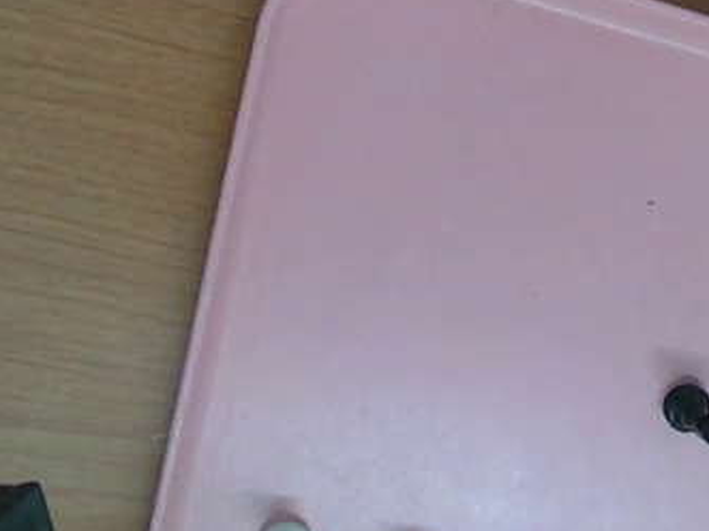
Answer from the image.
Along the viewing direction, how far away is the spot at pixel (307, 157)?
a: 4.5 in
b: 9.2 in
c: 2.2 in
b
Along the viewing direction, how far away is the spot at pixel (433, 358)?
a: 20.6 in
b: 10.0 in
b
Along the viewing direction, how far away is the spot at pixel (174, 163)?
a: 9.2 in
b: 5.4 in
c: 1.8 in
d: 3.1 in
a
Along the viewing direction, how far away is the spot at pixel (705, 300)?
a: 15.6 in
b: 10.1 in
c: 4.2 in
d: 6.6 in
b
Along the viewing direction, how far away is the spot at pixel (590, 339)?
a: 20.3 in
b: 5.0 in
c: 10.1 in
c
Along the viewing direction, how far away is the spot at pixel (414, 326)?
a: 9.9 in
b: 17.9 in
c: 32.3 in
a
